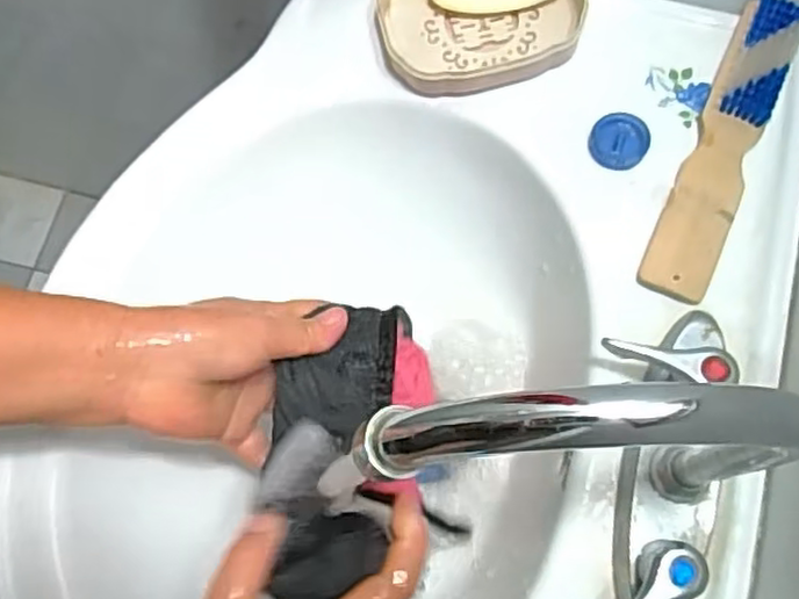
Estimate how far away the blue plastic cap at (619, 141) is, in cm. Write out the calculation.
Edges: (587, 140), (650, 140)
Physical size ≈ 4.0 cm
Size in pixels = 650 - 587 = 63 px
Focal length ≈ 790 px
Depth = focal length * physical size / size in pixels = 790 * 4.0 / 63 = 50.2 cm
